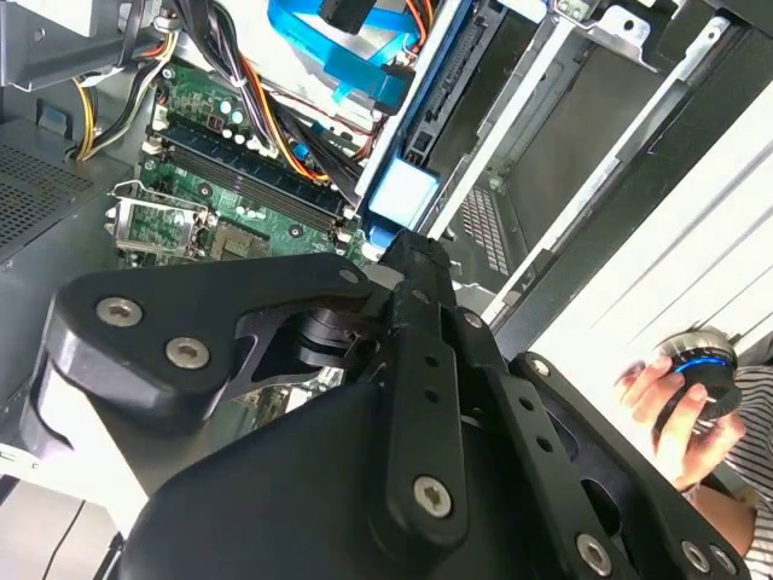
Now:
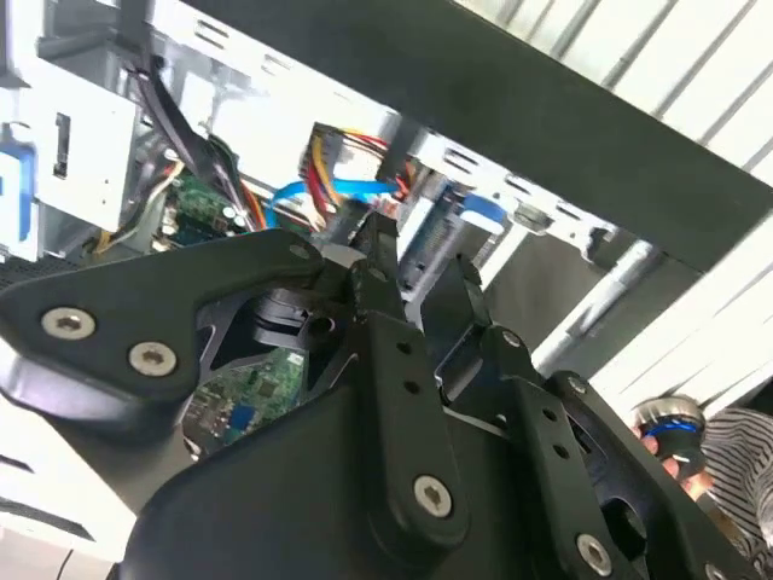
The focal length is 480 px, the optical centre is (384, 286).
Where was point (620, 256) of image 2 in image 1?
[688, 40]
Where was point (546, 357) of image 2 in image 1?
[592, 194]
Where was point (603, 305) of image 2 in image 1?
[663, 114]
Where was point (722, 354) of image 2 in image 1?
[755, 281]
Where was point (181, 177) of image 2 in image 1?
[173, 65]
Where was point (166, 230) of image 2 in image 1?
[156, 125]
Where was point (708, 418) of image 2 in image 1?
[738, 356]
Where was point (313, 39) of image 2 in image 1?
out of view
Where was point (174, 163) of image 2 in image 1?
[165, 39]
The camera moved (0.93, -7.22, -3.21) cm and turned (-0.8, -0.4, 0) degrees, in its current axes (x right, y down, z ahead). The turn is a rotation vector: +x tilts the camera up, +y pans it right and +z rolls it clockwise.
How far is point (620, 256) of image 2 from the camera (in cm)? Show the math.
Match in image 1: (688, 40)
Lens distortion: small
Without the rotation = (688, 40) rotated by (0.8, 0.4, 0) degrees = (695, 30)
Disparity in y = 30 − 256 = -226 px
Pixels from centre = 30 − 286 = -256 px
Depth = (focal length × move down − pixels from centre × move ahead) / disparity = (480 × (-7.22) − (-256) × (-3.21)) / (-226) = (-3465.6 − 821.76) / (-226) = -4287.36 / (-226) = 19.0 cm
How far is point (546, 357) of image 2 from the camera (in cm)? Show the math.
Match in image 1: (592, 194)
Lens distortion: small
Without the rotation = (592, 194) rotated by (0.8, 0.4, 0) degrees = (597, 187)
Disparity in y = 187 − 357 = -170 px
Pixels from centre = 187 − 286 = -99 px
Depth = (focal length × move down − pixels from centre × move ahead) / disparity = (480 × (-7.22) − (-99) × (-3.21)) / (-170) = (-3465.6 − 317.79) / (-170) = -3783.39 / (-170) = 22.3 cm
